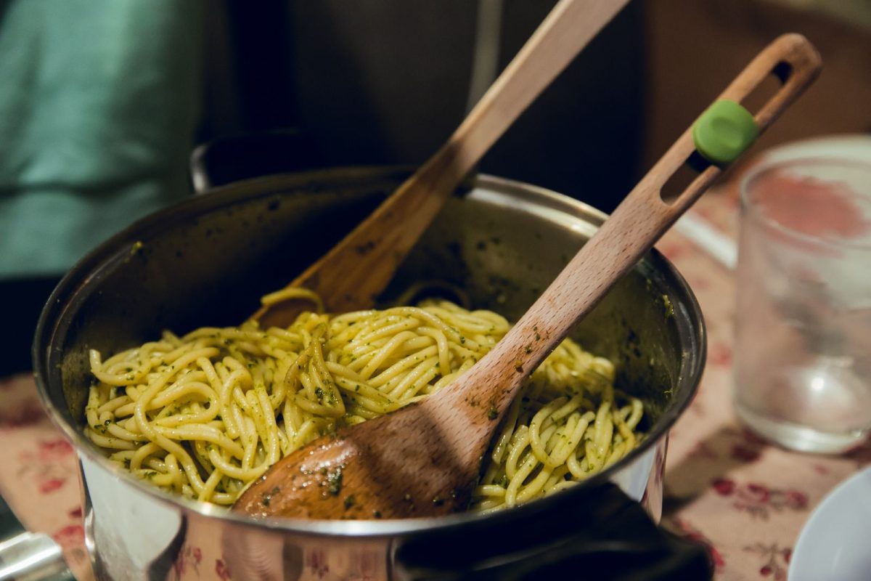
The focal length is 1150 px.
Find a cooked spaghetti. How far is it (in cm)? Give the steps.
Position in the image: (341, 383)
Endpoints: (88, 396), (637, 401)
Size in the image = sqrt((637 - 88)^2 + (401 - 396)^2) = 549 px
True size: about 21.5 cm
Distance from the camera = focal length * true size / size in the image = 1150 * 21.5 / 549 = 45.0 cm
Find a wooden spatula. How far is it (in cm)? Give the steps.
Position in the image: (447, 418)
Endpoints: (251, 514), (817, 57)
Size in the image = sqrt((817 - 251)^2 + (514 - 57)^2) = 727 px
True size: about 25.4 cm
Distance from the camera = focal length * true size / size in the image = 1150 * 25.4 / 727 = 40.2 cm
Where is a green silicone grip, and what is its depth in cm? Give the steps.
Position in the image: (724, 131)
Endpoints: (700, 152), (748, 110)
Size in the image = sqrt((748 - 700)^2 + (152 - 110)^2) = 64 px
True size: about 2.2 cm
Distance from the camera = focal length * true size / size in the image = 1150 * 2.2 / 64 = 39.5 cm
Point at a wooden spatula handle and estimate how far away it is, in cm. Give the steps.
Position in the image: (639, 222)
Endpoints: (458, 389), (806, 39)
Size in the image = sqrt((806 - 458)^2 + (389 - 39)^2) = 494 px
True size: about 17.5 cm
Distance from the camera = focal length * true size / size in the image = 1150 * 17.5 / 494 = 40.7 cm
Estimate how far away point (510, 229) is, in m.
0.489
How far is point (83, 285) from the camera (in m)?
0.415
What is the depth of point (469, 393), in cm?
41.2
